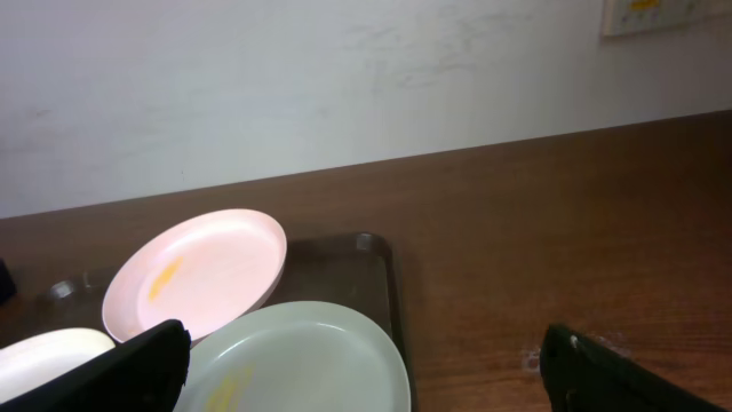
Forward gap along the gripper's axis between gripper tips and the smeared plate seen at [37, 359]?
17.0 cm
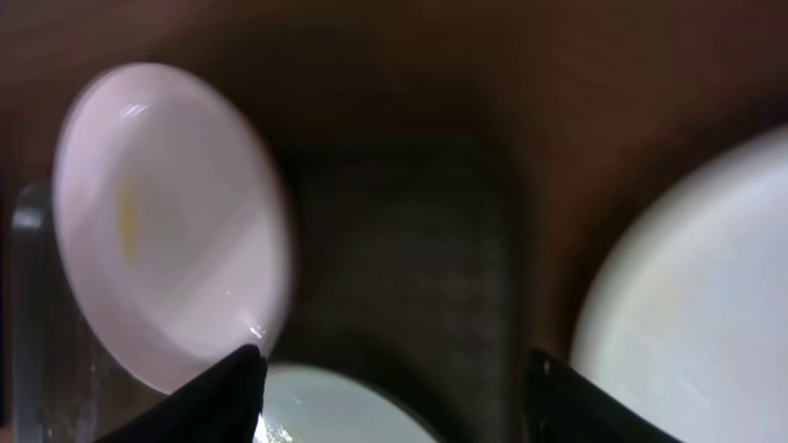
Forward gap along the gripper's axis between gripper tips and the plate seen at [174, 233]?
15.6 cm
